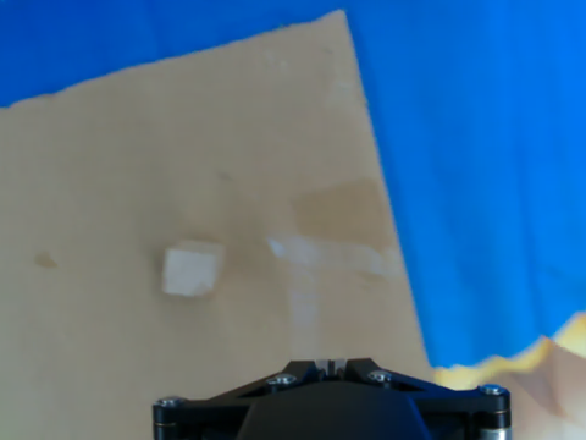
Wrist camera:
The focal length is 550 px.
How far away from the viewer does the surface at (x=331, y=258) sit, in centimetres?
Estimated at 38.8 cm.
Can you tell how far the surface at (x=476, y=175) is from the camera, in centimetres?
Somewhere near 37.3 cm.
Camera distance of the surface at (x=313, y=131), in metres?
Around 0.372 m.
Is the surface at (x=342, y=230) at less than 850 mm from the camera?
Yes.
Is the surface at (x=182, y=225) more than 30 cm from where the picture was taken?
Yes.
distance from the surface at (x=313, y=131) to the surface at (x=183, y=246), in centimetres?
~12.1 cm
